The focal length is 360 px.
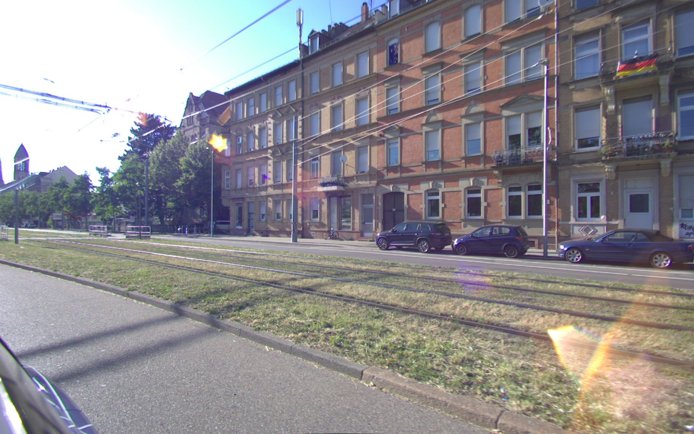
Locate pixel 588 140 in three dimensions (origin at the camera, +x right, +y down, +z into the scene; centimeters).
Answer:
(1563, -464, 2286)

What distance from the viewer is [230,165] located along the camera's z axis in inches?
1626

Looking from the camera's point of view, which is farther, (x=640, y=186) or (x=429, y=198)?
(x=429, y=198)

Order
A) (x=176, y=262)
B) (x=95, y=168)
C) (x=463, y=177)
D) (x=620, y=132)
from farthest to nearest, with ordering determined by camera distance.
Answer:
(x=95, y=168)
(x=463, y=177)
(x=620, y=132)
(x=176, y=262)

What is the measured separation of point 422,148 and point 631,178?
453 inches

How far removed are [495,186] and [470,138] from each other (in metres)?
3.39

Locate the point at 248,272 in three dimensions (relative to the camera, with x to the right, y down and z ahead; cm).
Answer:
(-253, 150, 985)

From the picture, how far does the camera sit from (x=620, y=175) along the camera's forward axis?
17.4 m

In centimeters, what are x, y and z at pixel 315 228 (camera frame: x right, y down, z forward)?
(-231, 105, 3174)

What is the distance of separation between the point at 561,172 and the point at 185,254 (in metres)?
19.2

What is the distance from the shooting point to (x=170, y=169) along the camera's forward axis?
2022 inches

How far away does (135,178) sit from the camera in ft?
162

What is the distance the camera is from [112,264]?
1162 cm

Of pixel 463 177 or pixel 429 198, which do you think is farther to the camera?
pixel 429 198

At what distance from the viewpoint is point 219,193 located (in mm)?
45072

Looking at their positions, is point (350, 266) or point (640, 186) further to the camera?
point (640, 186)

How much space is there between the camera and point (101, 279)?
8.83 meters

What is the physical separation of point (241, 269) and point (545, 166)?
46.8 feet

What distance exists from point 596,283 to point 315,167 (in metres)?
25.8

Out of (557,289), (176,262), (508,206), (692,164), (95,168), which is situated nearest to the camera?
(557,289)

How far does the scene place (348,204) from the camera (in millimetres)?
29591

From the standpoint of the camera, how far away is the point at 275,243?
2952cm

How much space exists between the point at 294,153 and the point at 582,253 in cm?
2028
